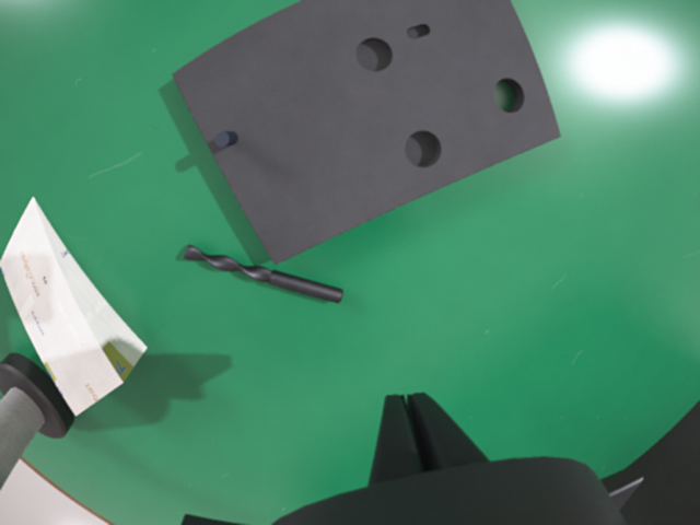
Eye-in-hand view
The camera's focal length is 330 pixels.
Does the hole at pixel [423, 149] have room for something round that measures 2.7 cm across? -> no
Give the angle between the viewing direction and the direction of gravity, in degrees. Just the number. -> 23
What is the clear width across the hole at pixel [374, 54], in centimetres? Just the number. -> 1.5
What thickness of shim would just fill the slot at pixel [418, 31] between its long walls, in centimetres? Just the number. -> 0.5
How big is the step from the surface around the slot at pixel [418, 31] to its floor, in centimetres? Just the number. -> 0.4
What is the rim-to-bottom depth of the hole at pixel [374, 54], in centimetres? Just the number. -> 0.5
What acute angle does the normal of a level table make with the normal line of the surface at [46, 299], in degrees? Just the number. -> 16
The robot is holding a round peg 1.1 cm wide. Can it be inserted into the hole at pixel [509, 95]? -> yes
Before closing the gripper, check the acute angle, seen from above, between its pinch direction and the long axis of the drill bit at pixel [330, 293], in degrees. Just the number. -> 21
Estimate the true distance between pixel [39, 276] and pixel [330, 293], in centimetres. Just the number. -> 18.1
